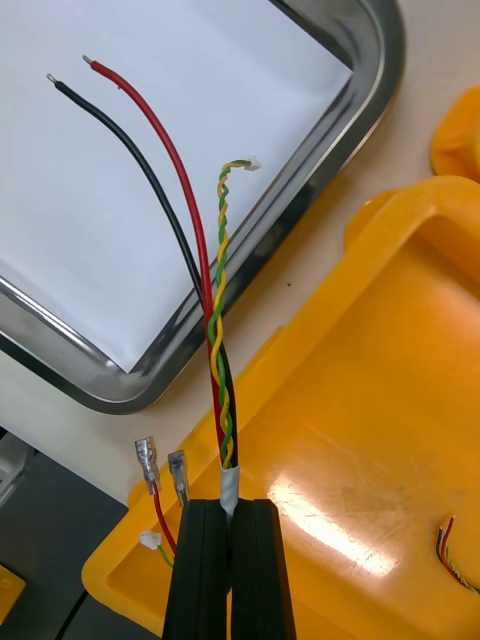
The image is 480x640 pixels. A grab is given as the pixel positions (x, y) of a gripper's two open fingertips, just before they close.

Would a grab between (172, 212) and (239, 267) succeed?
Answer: Yes

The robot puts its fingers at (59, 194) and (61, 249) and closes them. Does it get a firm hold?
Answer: No

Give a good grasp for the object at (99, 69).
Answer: [[196, 266], [200, 210]]

